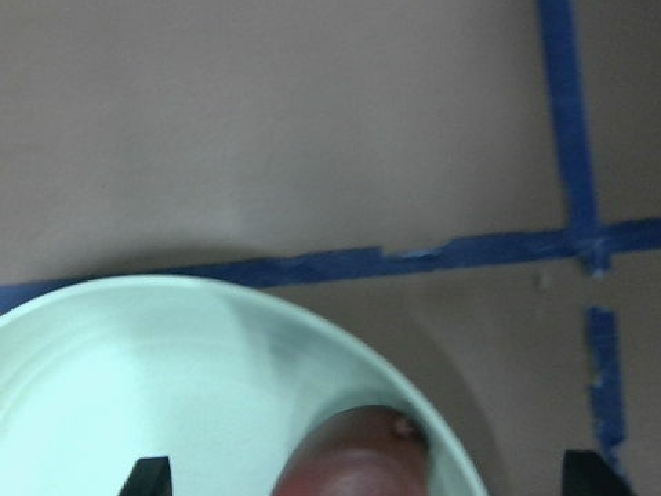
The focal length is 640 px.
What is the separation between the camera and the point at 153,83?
20.5cm

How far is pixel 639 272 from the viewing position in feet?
0.646

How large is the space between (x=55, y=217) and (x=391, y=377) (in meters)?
0.124

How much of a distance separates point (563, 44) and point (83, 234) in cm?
16.4

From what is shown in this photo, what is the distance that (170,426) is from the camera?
0.213m

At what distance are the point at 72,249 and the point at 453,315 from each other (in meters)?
0.129

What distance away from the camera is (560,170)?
195 mm

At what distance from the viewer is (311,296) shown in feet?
0.684

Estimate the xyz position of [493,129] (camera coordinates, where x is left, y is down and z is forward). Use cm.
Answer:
(-4.9, -3.6, 19.6)

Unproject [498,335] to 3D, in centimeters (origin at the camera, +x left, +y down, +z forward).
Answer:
(-5.3, 2.7, 20.4)

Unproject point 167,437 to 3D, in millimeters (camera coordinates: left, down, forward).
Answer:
(55, 64, 214)

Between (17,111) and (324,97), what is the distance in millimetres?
103

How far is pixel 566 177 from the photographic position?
0.195 m

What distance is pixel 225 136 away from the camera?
20.4 cm

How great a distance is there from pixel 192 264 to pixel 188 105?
2.04 inches

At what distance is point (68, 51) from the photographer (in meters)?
0.206

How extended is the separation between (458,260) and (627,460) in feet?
0.272

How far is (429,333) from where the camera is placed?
206 mm
